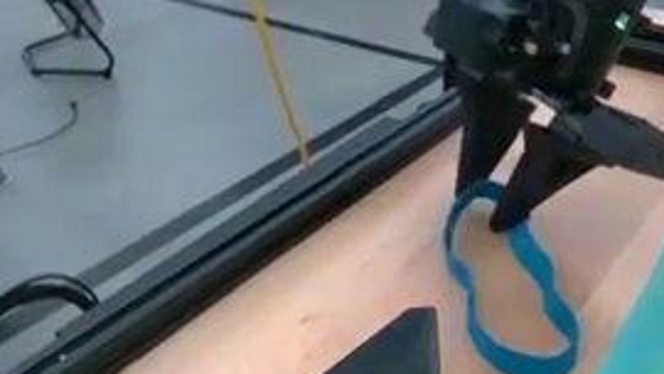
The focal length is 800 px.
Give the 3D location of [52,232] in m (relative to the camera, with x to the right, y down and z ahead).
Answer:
(-0.661, 0.112, 2.120)

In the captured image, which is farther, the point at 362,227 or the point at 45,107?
the point at 45,107

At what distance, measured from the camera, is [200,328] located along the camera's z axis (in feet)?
1.319

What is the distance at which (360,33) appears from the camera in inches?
130.77

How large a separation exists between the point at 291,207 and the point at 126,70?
271.9cm

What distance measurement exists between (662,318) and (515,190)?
0.123 meters

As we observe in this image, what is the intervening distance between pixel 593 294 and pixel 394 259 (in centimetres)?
11.0

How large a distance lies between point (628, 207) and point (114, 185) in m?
1.995

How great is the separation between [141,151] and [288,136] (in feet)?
1.389

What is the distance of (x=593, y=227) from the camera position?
0.453 meters

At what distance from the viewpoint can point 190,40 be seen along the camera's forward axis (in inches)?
130.33

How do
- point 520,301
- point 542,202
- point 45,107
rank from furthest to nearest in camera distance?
point 45,107 → point 542,202 → point 520,301

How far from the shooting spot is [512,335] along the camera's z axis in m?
0.378

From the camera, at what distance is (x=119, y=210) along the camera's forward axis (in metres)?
2.197

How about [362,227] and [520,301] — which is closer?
[520,301]

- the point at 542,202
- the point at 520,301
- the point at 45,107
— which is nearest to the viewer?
the point at 520,301

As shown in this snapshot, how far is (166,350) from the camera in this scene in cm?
39.0

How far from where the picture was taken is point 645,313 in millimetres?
308

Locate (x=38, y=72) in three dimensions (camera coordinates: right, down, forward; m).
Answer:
(-1.002, -0.402, 3.060)

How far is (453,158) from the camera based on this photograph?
0.535 meters

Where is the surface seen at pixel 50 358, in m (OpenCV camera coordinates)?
(-0.116, 0.073, 0.369)

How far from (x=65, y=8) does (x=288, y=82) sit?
852 mm
